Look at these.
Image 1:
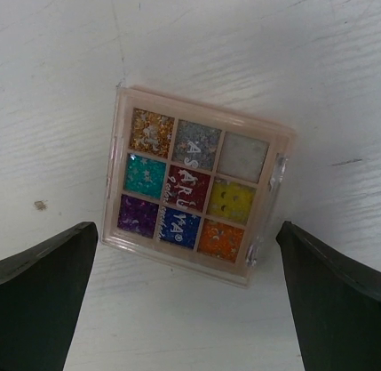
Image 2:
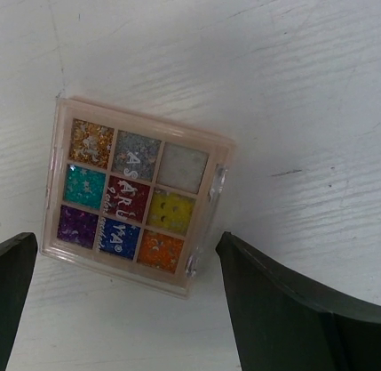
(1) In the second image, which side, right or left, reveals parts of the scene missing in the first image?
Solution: right
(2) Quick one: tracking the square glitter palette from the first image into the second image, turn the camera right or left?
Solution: left
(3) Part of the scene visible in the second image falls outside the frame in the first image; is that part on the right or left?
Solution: right
